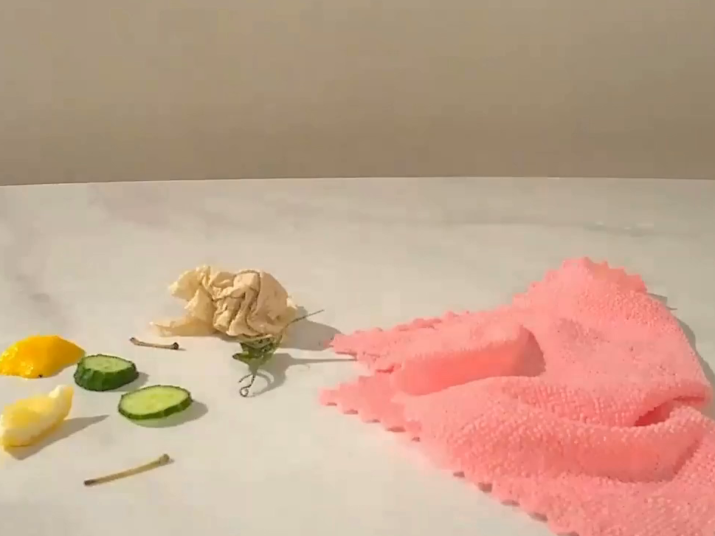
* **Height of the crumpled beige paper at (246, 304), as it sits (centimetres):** 3
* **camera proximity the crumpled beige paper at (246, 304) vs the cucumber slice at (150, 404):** cucumber slice
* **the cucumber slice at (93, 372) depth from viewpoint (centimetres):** 30
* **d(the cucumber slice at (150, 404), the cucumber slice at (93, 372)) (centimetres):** 4
